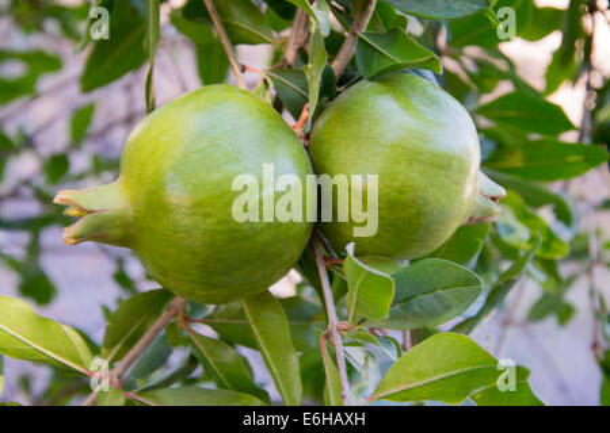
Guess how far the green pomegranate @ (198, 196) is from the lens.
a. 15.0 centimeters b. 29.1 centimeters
b
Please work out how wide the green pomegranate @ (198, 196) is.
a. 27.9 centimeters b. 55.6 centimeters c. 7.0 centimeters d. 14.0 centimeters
c
